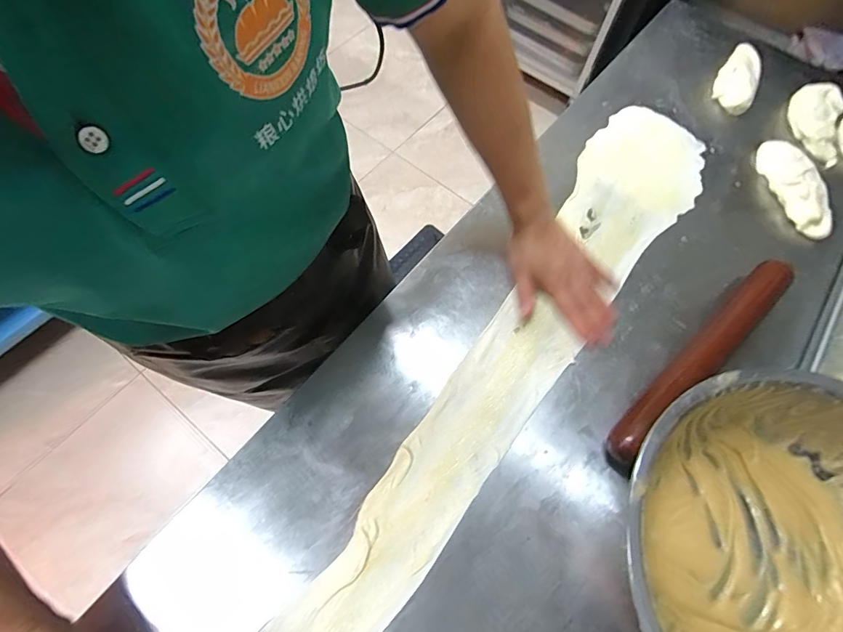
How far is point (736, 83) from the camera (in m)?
0.648
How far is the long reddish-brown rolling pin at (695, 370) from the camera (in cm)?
45.7
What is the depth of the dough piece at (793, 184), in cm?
56.5
